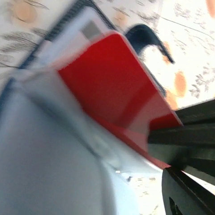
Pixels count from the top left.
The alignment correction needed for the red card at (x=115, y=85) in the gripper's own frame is 0 inches to the right and 2 inches up.
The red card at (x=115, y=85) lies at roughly 3 inches from the camera.
